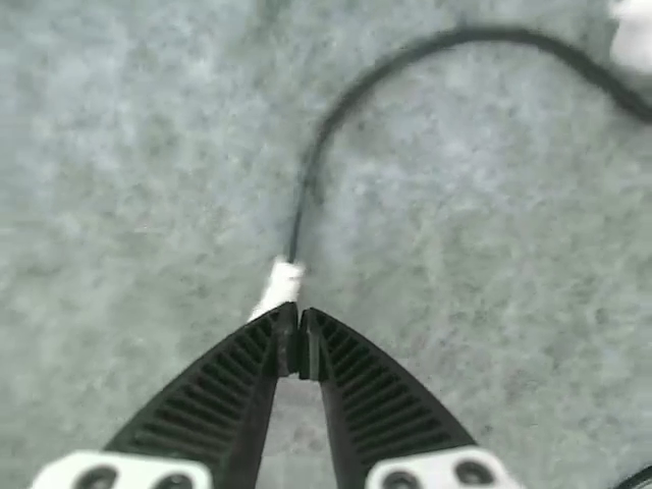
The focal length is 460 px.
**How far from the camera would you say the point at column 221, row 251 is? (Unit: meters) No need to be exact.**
0.13 m

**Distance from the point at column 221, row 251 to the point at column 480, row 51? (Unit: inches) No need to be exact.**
3 in

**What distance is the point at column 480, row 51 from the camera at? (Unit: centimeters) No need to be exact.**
11 cm

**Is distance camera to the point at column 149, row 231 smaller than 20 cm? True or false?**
true

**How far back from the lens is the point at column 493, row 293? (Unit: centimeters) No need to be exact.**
14 cm

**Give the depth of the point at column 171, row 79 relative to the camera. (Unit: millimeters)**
112 mm

